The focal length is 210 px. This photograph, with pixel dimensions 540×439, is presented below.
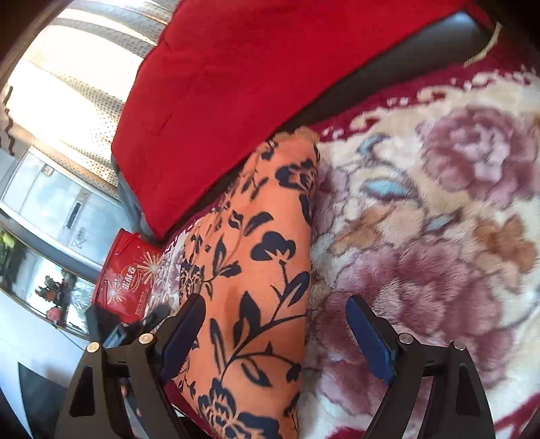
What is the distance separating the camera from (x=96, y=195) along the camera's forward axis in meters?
0.977

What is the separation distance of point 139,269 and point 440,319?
717 millimetres

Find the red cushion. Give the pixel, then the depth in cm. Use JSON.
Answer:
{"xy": [236, 84], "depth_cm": 34.1}

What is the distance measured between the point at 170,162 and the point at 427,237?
2.060ft

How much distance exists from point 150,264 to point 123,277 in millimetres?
105

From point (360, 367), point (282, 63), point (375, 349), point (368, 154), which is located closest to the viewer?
point (375, 349)

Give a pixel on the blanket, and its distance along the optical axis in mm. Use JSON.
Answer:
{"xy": [421, 220], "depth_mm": 129}

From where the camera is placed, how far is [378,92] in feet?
0.772

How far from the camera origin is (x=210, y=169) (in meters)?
0.483

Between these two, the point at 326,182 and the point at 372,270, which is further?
the point at 326,182

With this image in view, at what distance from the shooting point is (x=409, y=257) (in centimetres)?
12.4

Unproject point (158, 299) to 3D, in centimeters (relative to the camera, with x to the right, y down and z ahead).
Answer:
(-31.0, 17.2, 48.2)

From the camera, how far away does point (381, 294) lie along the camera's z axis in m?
0.129

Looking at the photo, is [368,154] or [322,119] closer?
[368,154]

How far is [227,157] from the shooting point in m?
0.443

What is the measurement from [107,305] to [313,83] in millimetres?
778

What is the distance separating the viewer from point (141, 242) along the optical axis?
0.597m

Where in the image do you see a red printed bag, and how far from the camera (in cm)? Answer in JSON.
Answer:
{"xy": [130, 280], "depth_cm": 53.7}

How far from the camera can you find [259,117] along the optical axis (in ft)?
1.182

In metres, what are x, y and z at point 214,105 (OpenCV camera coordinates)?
(-0.132, -0.292, 0.388)
